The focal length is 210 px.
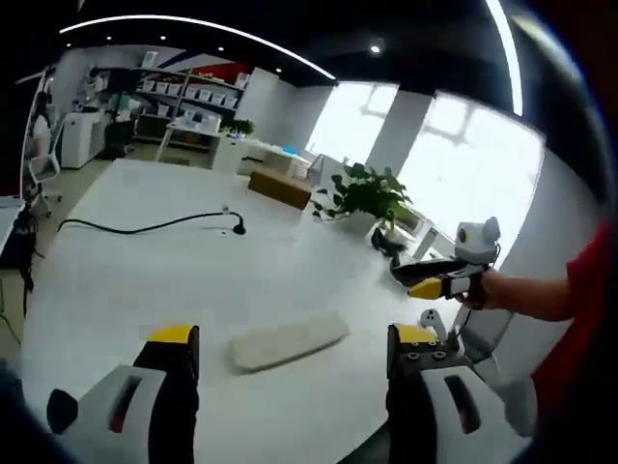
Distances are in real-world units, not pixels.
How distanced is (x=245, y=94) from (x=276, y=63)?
50.77 inches

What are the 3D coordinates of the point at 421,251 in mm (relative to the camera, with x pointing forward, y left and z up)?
(1087, -735, -111)

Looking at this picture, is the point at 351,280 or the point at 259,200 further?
the point at 259,200

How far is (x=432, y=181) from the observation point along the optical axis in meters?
2.169

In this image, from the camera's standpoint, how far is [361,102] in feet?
10.639

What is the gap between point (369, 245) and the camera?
3.131 ft

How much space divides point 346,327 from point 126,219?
24.35 inches

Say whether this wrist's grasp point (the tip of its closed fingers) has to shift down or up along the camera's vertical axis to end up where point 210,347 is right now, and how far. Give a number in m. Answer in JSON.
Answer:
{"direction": "down", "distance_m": 0.128}

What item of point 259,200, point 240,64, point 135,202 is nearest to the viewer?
point 135,202

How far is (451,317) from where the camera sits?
24.81 inches

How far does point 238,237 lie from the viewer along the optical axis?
56.3 centimetres

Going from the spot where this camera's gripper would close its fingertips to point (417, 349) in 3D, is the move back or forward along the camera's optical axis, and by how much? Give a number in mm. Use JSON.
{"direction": "back", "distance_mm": 51}

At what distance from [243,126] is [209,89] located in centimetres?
269.8

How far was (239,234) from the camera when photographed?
58.2cm

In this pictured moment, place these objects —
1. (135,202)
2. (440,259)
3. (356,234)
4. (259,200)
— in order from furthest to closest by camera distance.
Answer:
(356,234)
(259,200)
(135,202)
(440,259)

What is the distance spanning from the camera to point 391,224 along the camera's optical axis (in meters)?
1.017

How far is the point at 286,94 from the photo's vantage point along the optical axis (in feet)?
16.485

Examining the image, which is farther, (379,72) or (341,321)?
(379,72)

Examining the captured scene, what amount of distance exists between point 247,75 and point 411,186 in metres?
5.143

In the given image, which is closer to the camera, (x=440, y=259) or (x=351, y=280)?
(x=440, y=259)

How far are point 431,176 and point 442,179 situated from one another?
0.173m

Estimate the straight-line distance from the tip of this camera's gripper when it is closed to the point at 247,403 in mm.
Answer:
217

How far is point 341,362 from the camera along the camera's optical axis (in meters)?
0.328

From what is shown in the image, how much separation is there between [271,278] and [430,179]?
101.38 inches

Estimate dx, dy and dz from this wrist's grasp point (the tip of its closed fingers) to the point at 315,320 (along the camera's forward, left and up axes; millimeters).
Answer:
(284, -33, -135)

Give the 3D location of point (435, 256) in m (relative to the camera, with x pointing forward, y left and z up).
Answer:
(1.369, -1.082, -0.184)

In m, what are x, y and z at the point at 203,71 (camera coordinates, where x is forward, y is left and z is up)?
(3.726, 2.656, 4.409)
